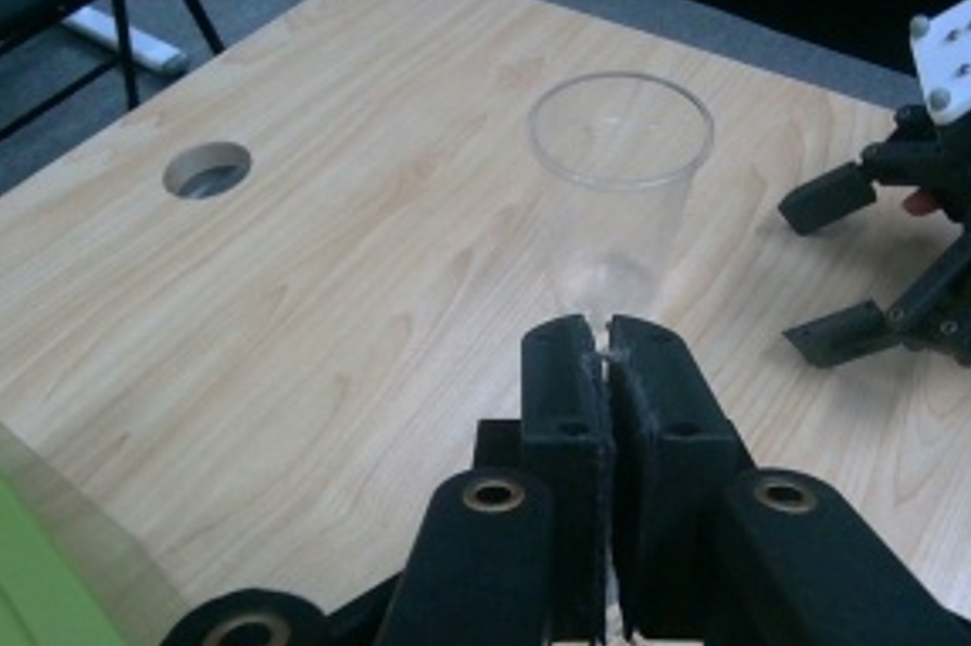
Determine the length of the cup. Tell me briefly. The real-world length of the cup comes to approximately 10.0 cm.
